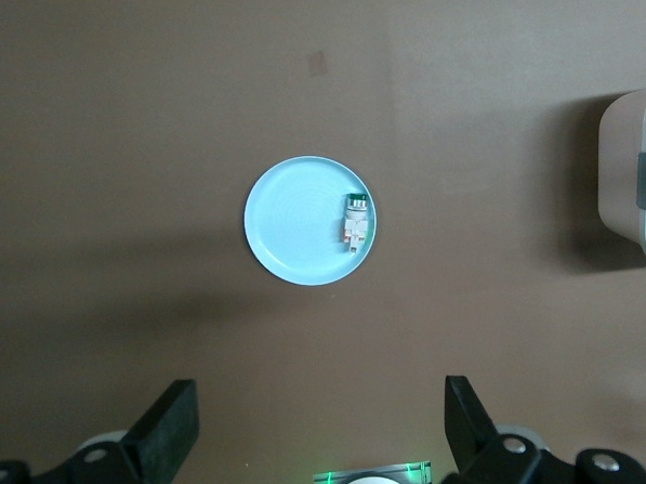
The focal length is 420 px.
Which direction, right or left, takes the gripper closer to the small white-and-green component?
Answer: Right
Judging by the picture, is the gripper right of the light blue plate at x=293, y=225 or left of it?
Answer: Right
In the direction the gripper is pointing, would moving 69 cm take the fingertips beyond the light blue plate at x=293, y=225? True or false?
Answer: True
